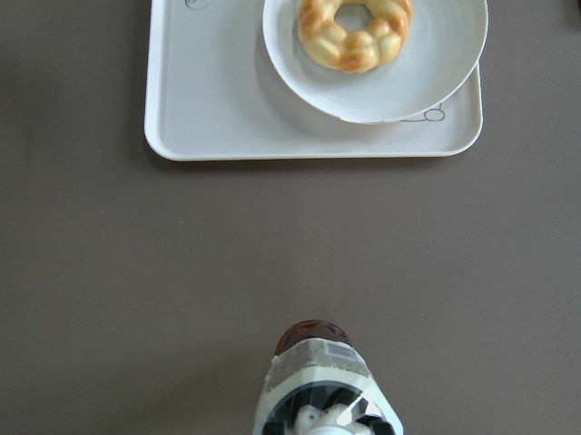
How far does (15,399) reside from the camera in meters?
0.362

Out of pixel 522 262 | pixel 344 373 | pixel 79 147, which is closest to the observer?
pixel 344 373

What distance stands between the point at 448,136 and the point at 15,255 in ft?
1.326

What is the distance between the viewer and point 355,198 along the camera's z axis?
1.216 ft

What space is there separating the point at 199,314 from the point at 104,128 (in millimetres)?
195

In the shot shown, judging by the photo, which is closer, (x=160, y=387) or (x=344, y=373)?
(x=344, y=373)

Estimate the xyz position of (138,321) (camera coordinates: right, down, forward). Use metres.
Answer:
(-0.133, 0.092, 0.366)

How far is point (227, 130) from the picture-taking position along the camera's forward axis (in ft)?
1.262

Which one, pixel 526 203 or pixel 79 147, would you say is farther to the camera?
pixel 79 147

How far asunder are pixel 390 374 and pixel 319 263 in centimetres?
10.9

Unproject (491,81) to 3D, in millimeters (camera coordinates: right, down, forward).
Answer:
(181, -122, 379)

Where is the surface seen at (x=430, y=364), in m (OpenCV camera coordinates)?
(0.115, 0.123, 0.347)

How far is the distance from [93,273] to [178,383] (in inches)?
4.87

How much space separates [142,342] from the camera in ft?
1.191

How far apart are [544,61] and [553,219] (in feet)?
0.477

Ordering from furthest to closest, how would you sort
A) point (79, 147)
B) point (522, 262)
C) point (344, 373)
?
point (79, 147) → point (522, 262) → point (344, 373)

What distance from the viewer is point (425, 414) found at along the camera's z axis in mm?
342

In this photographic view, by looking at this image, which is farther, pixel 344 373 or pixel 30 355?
pixel 30 355

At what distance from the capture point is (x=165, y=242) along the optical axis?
0.375m

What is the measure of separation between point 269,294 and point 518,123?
0.267 meters

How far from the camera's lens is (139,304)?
1.206 ft

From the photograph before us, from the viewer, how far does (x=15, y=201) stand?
38.8 centimetres

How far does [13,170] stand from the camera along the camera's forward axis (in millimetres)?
393
